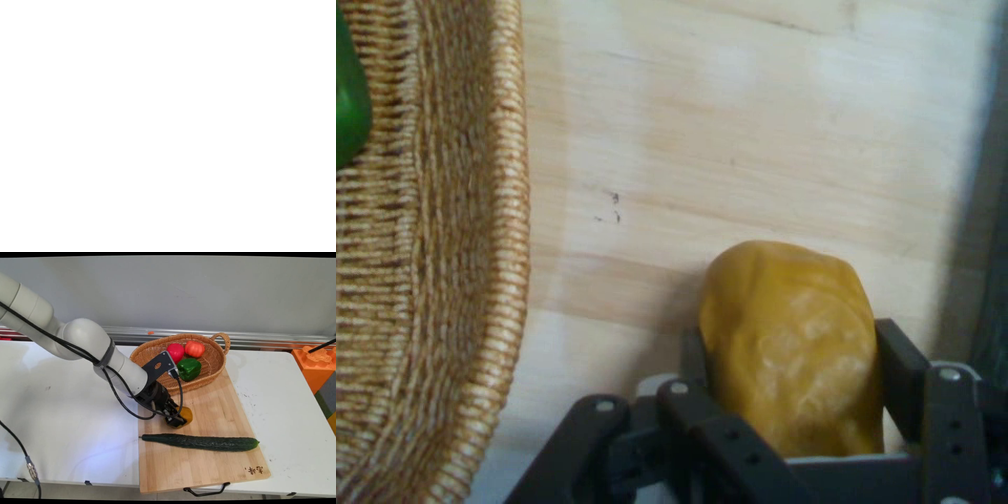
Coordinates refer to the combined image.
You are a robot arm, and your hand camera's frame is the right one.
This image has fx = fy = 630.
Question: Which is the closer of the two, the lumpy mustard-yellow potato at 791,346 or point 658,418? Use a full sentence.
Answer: Comparing how far the lumpy mustard-yellow potato at 791,346 and point 658,418 are from the camera, the nearer is point 658,418.

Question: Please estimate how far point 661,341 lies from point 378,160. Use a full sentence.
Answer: Point 661,341 and point 378,160 sit about 4.7 in from each other.

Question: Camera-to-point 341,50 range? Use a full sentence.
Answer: In camera coordinates, point 341,50 has a depth of 8.1 in.

